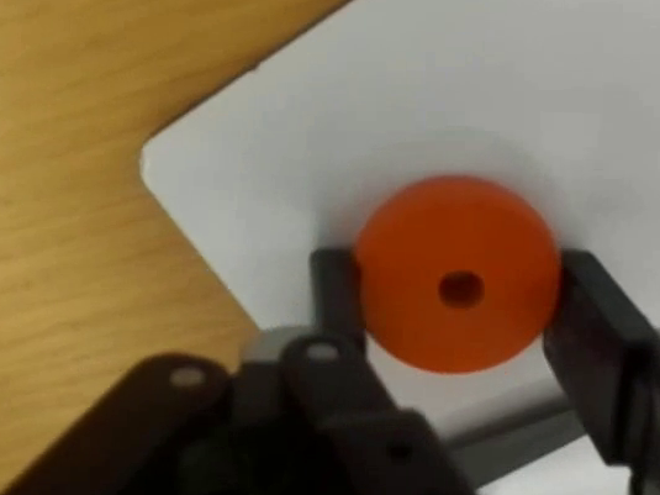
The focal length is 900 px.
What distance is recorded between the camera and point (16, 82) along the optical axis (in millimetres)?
165

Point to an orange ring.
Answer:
(457, 236)

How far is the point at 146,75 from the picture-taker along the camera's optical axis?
0.541 ft

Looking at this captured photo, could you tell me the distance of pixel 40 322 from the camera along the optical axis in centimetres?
18.6

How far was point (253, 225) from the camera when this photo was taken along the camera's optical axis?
0.576ft

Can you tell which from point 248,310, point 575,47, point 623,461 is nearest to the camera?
point 623,461

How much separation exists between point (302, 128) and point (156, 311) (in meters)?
0.05

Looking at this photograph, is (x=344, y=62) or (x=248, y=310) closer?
(x=344, y=62)

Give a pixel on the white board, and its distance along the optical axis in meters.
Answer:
[610, 20], 0.159 meters

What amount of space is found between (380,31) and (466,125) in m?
0.02

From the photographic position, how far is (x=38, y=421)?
0.643 feet

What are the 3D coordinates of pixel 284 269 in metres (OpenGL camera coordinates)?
(-0.009, -0.004, -0.179)

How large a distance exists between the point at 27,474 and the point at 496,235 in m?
0.09

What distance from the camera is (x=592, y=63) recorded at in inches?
6.40

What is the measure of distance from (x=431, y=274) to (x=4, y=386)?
9.5cm

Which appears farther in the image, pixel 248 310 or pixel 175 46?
pixel 248 310

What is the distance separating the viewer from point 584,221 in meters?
0.17

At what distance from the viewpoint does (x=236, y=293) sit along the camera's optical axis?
182 mm

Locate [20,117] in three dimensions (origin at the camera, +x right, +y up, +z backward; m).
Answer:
(-0.059, 0.025, -0.168)
